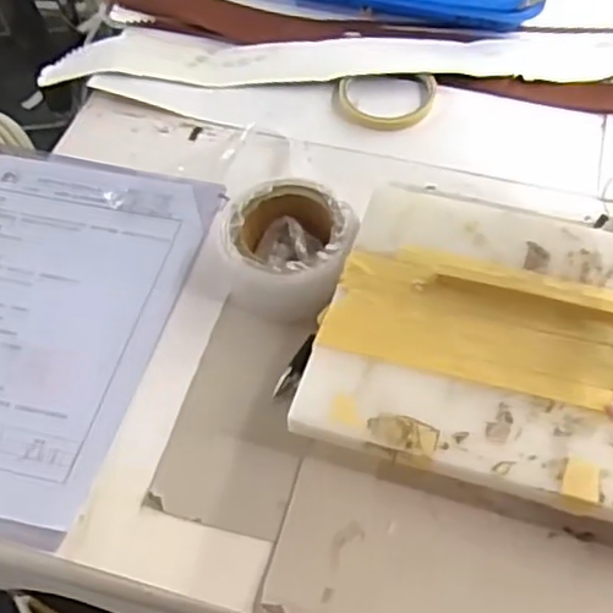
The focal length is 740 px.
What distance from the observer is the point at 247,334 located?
21.19 inches

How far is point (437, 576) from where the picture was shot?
444 mm

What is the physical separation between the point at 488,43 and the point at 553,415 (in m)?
0.409

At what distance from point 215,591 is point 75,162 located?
385mm

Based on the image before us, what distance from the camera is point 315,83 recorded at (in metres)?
0.682

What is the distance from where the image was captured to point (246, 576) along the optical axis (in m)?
0.449

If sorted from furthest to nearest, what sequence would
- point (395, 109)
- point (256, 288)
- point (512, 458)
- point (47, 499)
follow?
point (395, 109) > point (256, 288) > point (47, 499) > point (512, 458)

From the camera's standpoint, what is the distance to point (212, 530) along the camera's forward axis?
0.465 metres

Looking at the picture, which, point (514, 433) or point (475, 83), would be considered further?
point (475, 83)

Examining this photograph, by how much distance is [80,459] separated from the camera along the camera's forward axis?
1.625 ft

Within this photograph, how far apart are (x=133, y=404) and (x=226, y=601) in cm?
14.9

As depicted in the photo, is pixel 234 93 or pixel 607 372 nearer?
pixel 607 372

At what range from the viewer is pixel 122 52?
70.1cm

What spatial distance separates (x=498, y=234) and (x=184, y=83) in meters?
0.341

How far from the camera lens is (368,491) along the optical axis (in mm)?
471

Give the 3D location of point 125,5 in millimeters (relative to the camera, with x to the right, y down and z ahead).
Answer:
(-171, -284, 713)

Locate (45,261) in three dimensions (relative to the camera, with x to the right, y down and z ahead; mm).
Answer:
(-205, -35, 593)

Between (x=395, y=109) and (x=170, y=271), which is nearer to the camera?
(x=170, y=271)

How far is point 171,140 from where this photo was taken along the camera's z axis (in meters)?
0.657

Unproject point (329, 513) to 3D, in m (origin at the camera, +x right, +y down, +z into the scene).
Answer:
(0.015, 0.130, 0.464)

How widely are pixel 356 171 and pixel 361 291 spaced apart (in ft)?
0.611

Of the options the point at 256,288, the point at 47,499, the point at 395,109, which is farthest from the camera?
the point at 395,109
